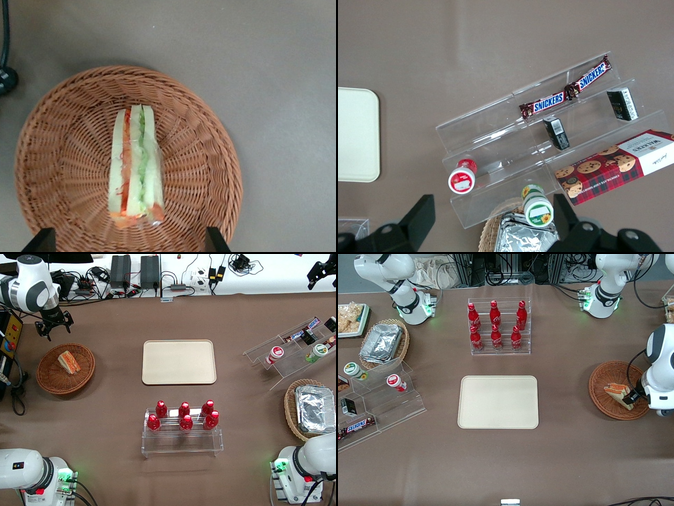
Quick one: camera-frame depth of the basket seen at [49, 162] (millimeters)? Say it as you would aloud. Three hundred seventy-three millimetres.
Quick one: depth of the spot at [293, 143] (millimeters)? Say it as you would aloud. Three hundred thirty-seven millimetres.
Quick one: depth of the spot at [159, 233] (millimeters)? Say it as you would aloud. Three hundred sixty-eight millimetres.
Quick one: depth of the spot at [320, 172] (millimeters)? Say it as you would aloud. Three hundred thirty-five millimetres.
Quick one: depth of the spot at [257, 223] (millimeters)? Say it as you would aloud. Three hundred fifty-six millimetres.
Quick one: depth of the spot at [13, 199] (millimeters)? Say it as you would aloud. Four hundred seventeen millimetres.
